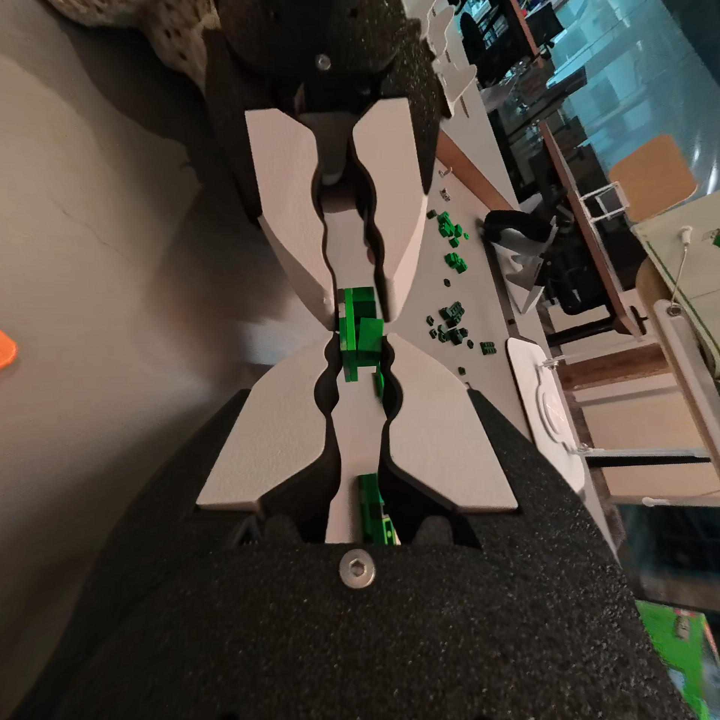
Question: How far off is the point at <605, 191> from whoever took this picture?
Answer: 1.559 metres from the camera.

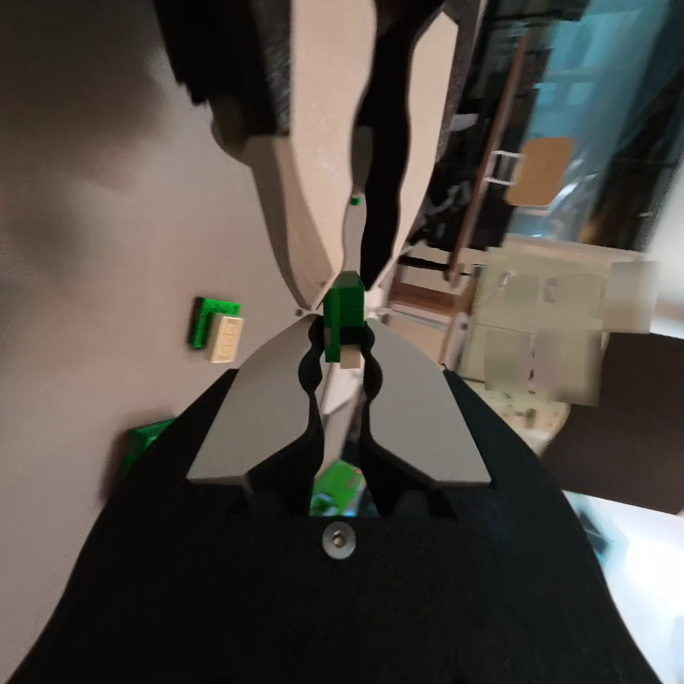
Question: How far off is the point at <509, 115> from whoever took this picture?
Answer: 3.567 metres from the camera.

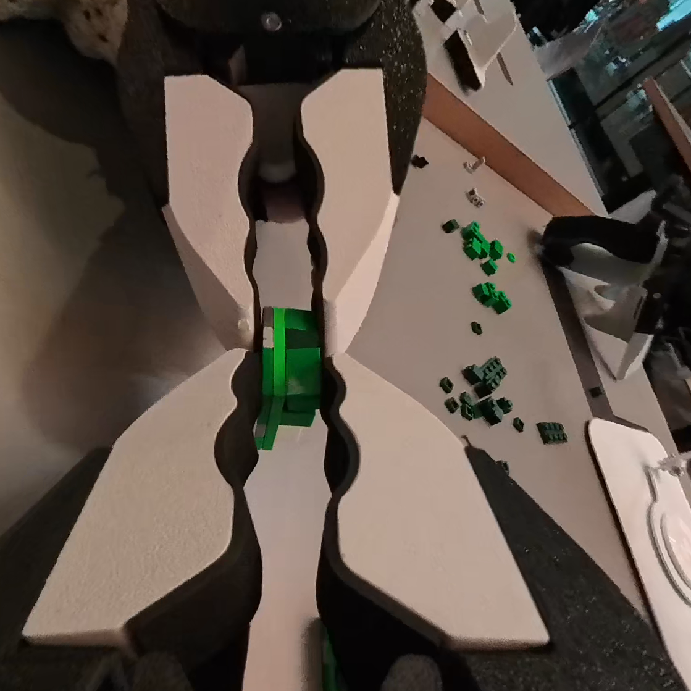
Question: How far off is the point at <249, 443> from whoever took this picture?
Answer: 0.105 metres from the camera.

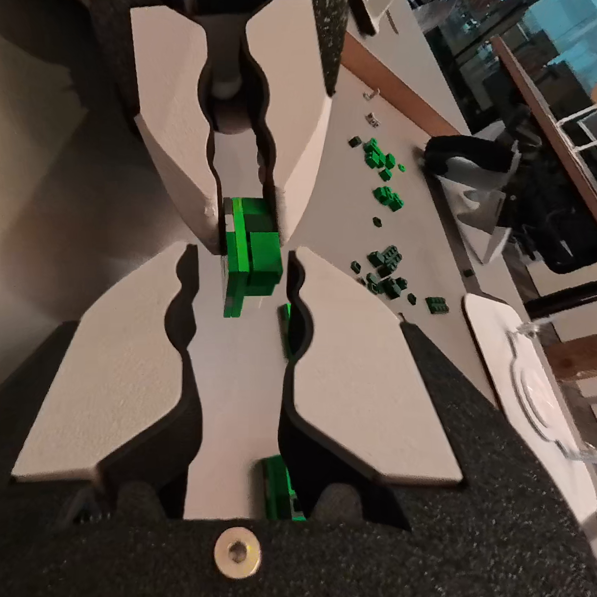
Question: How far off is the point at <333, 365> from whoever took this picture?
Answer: 0.084 metres from the camera.

